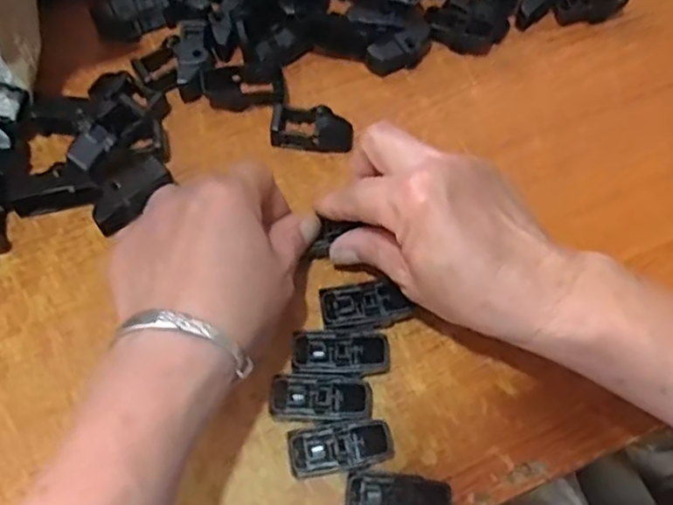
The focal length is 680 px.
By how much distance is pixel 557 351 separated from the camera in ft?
0.97

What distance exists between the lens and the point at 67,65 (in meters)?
0.43

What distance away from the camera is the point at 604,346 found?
28.7 cm

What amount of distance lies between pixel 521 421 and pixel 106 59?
335mm

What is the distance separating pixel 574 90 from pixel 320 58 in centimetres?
16.6

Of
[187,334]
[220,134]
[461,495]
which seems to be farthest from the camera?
[220,134]

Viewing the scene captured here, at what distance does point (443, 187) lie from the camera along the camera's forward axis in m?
0.30

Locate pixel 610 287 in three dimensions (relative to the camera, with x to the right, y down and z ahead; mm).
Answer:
(120, 15, 295)

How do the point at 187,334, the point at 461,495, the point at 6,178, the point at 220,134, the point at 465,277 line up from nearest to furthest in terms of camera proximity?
the point at 187,334, the point at 465,277, the point at 461,495, the point at 6,178, the point at 220,134

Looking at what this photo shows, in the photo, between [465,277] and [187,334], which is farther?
[465,277]

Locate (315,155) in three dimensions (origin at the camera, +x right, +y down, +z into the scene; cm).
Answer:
(-1.3, -5.9, 41.4)

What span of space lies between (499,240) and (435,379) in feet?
0.31

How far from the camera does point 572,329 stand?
29.1cm

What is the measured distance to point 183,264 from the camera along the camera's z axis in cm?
29.2

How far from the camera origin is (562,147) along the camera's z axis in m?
0.42

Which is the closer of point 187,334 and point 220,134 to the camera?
point 187,334

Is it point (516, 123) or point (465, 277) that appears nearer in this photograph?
point (465, 277)

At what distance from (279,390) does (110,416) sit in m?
0.10

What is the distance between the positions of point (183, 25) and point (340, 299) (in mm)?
208

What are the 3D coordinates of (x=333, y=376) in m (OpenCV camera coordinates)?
(-0.002, 0.063, 0.342)

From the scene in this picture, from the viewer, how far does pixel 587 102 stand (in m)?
0.43

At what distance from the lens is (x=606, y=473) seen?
44.3 cm

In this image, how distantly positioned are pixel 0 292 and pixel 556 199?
327 millimetres
